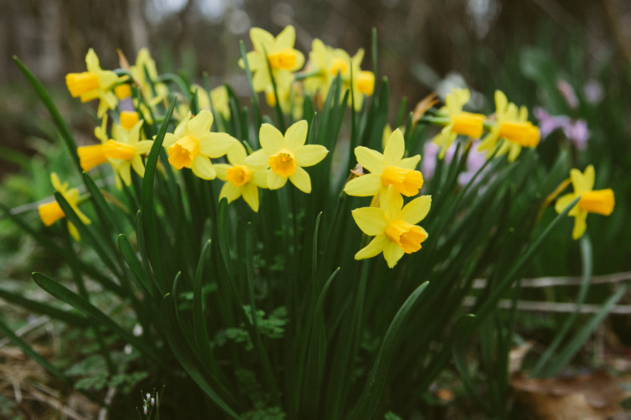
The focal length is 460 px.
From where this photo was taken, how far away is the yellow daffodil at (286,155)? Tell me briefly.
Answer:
The camera sees the yellow daffodil at (286,155) at a depth of 317 mm.
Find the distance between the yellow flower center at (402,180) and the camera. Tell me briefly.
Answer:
From the lens, the yellow flower center at (402,180) is about 303 mm away.
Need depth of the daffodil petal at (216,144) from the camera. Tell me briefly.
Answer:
The z-distance from the camera to the daffodil petal at (216,144) is 319 mm.
